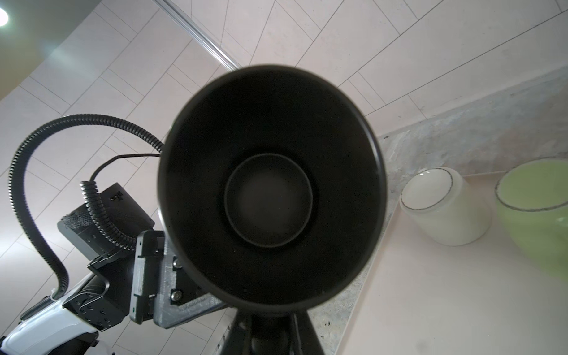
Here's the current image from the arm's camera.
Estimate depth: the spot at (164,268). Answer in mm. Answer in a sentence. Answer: Measured from the camera, the spot at (164,268) is 150 mm away.
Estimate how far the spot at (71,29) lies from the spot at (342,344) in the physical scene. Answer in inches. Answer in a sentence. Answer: From the spot at (342,344) to the spot at (71,29) it is 42.1 in.
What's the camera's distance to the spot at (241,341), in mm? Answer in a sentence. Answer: The depth of the spot at (241,341) is 60 mm.
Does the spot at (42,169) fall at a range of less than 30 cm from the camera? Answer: No.
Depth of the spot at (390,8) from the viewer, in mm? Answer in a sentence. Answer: The distance between the lens and the spot at (390,8) is 445 mm.
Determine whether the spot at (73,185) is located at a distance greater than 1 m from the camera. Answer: No.
